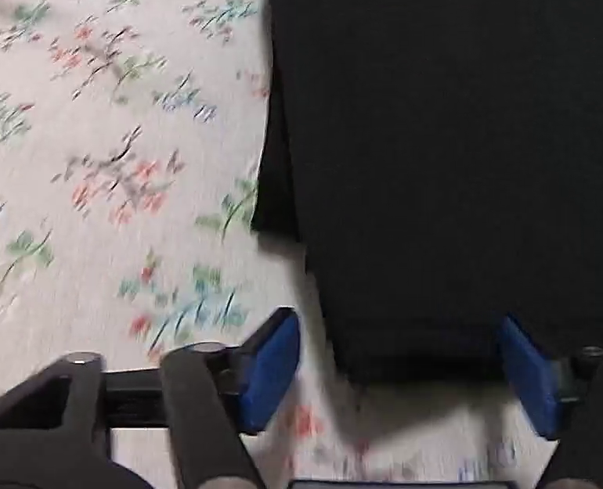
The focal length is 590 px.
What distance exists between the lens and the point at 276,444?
160 millimetres

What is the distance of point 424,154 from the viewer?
0.618 feet

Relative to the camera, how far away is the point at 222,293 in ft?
0.626

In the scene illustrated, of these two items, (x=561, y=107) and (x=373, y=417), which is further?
(x=561, y=107)

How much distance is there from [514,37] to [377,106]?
0.287ft

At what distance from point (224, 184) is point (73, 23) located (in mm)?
159

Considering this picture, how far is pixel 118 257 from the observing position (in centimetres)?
19.9

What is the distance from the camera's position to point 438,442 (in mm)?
158

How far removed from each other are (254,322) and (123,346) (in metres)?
0.044

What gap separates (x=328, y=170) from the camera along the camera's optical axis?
0.590 ft

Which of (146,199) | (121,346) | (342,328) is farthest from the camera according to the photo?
(146,199)

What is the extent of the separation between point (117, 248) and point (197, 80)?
0.324ft

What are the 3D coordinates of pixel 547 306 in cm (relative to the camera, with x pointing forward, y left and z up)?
(15.3, -6.9, -1.8)

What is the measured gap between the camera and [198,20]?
29.7cm

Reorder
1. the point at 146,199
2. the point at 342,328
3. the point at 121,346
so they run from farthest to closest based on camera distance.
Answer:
the point at 146,199 → the point at 121,346 → the point at 342,328

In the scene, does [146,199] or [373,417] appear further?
[146,199]

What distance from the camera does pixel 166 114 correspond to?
0.801 feet

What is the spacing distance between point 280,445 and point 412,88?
0.444 feet

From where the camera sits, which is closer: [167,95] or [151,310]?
[151,310]

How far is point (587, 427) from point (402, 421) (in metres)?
0.097

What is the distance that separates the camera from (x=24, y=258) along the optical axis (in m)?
0.196

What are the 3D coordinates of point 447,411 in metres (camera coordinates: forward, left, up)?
(0.164, -0.042, -0.050)

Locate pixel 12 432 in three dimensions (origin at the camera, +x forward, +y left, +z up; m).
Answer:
(0.073, 0.043, -0.027)
